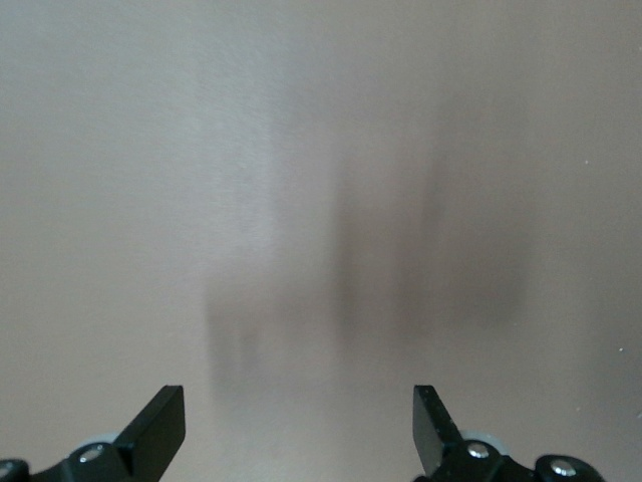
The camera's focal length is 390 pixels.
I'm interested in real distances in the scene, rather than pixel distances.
The spot at column 315, row 106 lies at a distance from the spot at column 237, row 320 of about 11.6 centimeters.
The photo places the spot at column 273, row 154 at a depth of 19.3 centimeters.
The distance from the camera to the spot at column 124, row 390 is 21.2 centimeters.
In this image, the depth of the spot at column 25, row 244 is roughly 19.9 centimeters.
The spot at column 237, row 320 sits 20.6 centimeters from the camera.
The direct distance between the spot at column 445, row 353 and the spot at column 273, row 154 works out to 13.9 centimeters.
